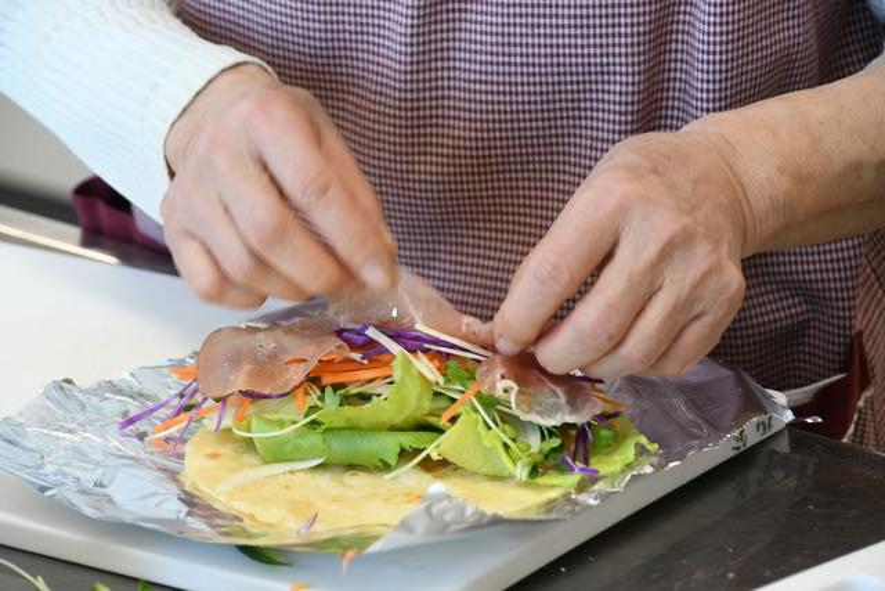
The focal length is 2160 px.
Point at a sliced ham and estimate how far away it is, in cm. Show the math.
Position in the image: (260, 359)
Edges: (197, 370), (343, 343)
Size in the image = √((343 - 197)² + (370 - 343)²) = 148 px
Real size ≈ 7.3 cm
Distance from the camera = focal length · real size / size in the image = 2160 · 7.3 / 148 = 106.5 cm
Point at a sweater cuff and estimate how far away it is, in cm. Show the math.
Position in the image: (176, 105)
Edges: (137, 204), (213, 44)
Size in the image = √((213 - 137)² + (204 - 44)²) = 177 px
Real size ≈ 9.2 cm
Distance from the camera = focal length · real size / size in the image = 2160 · 9.2 / 177 = 112.3 cm
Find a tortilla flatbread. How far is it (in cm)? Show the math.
Position in the image: (338, 490)
Edges: (183, 479), (564, 493)
Size in the image = √((564 - 183)² + (493 - 479)²) = 381 px
Real size ≈ 17.9 cm
Distance from the camera = focal length · real size / size in the image = 2160 · 17.9 / 381 = 101.5 cm
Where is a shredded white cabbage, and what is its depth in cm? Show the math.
Position in the image: (264, 472)
Edges: (217, 486), (325, 458)
Size in the image = √((325 - 217)² + (486 - 458)²) = 112 px
Real size ≈ 5.3 cm
Distance from the camera = focal length · real size / size in the image = 2160 · 5.3 / 112 = 102.2 cm
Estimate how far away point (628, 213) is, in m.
0.985
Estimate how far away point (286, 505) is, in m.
0.997
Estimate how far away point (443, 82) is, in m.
1.222
